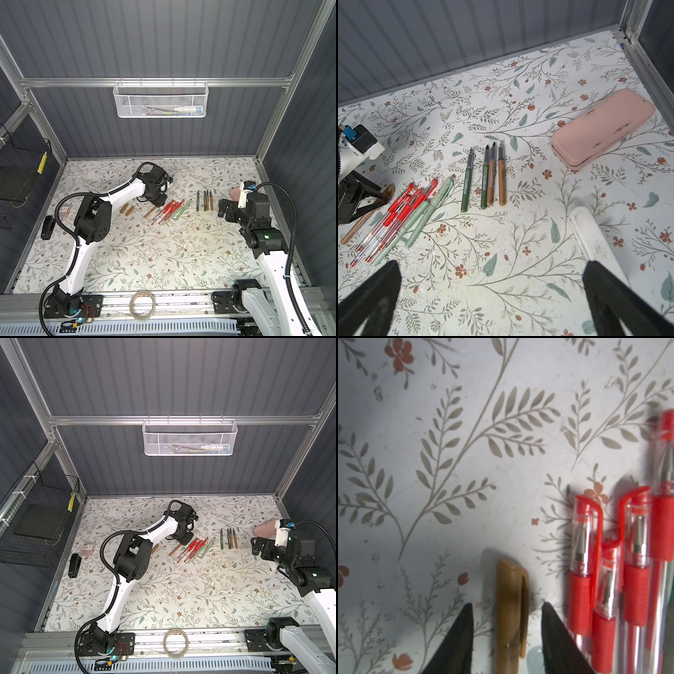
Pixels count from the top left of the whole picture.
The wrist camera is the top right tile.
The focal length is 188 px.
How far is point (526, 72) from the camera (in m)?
0.46
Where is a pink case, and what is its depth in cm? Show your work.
Position in the image: (604, 128)
Opposite edges: (559, 155), (644, 97)
Span in pixels = √((644 − 559)² + (155 − 97)²) = 103 px
True span ≈ 16.9 cm
Depth = focal length × true span / span in pixels = 188 × 16.9 / 103 = 30.8 cm
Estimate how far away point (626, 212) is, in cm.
27.8
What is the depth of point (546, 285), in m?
0.27
